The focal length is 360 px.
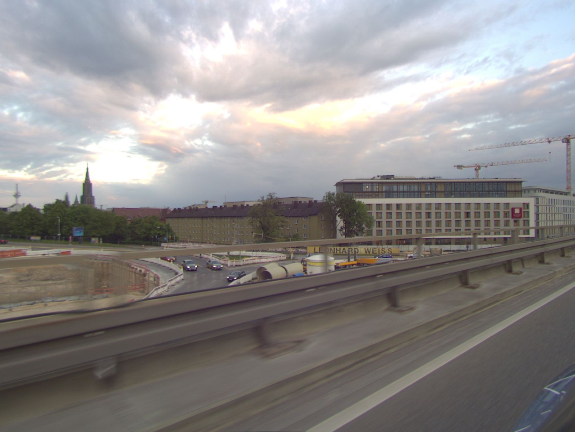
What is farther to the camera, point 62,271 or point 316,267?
point 62,271

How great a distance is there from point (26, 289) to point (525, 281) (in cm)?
8112

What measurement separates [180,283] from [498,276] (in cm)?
4909

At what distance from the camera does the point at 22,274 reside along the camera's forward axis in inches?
2682

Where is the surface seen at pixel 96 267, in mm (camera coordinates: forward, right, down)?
(75178, -41448, 10608)

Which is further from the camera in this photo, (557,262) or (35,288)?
(35,288)

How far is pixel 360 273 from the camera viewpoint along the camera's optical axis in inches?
2474

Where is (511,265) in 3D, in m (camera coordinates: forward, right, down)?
(8.47, 5.12, 1.08)

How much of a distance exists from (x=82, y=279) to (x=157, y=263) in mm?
17039

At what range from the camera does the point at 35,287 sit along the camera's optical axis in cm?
6696

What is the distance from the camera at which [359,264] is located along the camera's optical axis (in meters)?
74.1

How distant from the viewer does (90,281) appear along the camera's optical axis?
70.6m

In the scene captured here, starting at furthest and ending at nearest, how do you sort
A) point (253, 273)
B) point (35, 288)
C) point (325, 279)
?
point (35, 288) → point (253, 273) → point (325, 279)

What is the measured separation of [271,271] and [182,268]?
52.2 feet

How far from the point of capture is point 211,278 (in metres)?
56.5

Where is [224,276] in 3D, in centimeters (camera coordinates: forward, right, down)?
(5893, -1051, 961)

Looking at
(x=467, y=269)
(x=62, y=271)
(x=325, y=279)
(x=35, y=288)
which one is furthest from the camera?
(x=62, y=271)

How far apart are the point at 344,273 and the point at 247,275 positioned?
18.8m

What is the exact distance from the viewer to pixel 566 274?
930 cm

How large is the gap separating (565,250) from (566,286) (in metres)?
5.38

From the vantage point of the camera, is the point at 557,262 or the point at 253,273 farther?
the point at 253,273

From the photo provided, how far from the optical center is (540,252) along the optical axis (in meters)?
10.5

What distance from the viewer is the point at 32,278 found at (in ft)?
225
